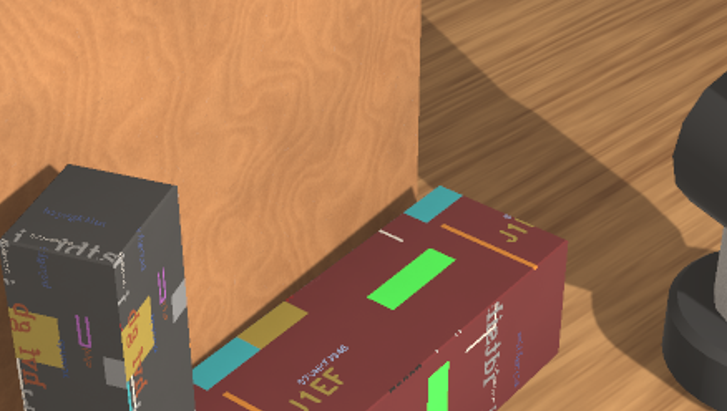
Which is at less depth: the point at (717, 289) or the box located at (110, 393)?
The box located at (110, 393)
I'd like the distance from the camera to the point at (382, 362). Use centimetres. Don't use digits.
Sixty-eight centimetres
Find the depth of the point at (407, 264). Use centimetres. Don't use digits.
Seventy-three centimetres
